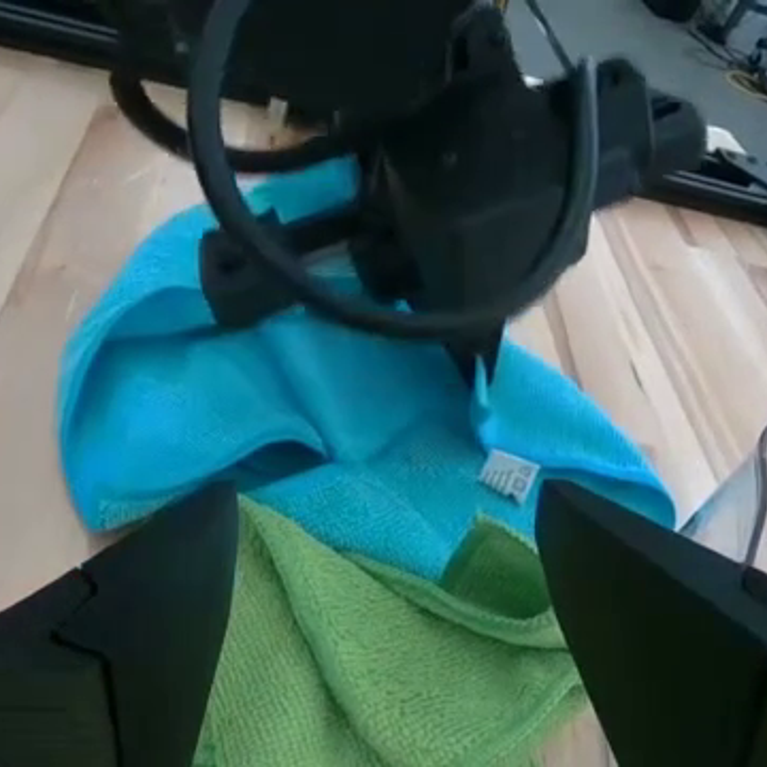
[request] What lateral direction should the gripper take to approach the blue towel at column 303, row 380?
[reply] Left
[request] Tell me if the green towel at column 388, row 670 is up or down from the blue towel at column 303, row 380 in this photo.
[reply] Down
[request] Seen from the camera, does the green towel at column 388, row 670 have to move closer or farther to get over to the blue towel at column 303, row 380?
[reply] Farther
